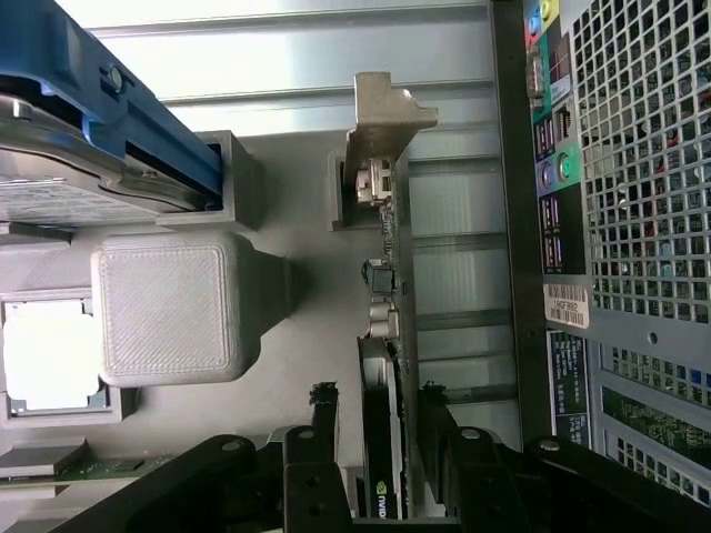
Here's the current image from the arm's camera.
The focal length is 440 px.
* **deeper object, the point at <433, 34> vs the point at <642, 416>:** point at <433, 34>
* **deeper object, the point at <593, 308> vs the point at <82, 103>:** point at <593, 308>
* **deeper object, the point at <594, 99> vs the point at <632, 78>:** point at <594, 99>
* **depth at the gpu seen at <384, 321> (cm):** 15
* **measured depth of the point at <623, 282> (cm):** 15
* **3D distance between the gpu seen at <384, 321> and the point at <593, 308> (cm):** 9
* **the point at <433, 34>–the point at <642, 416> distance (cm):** 20
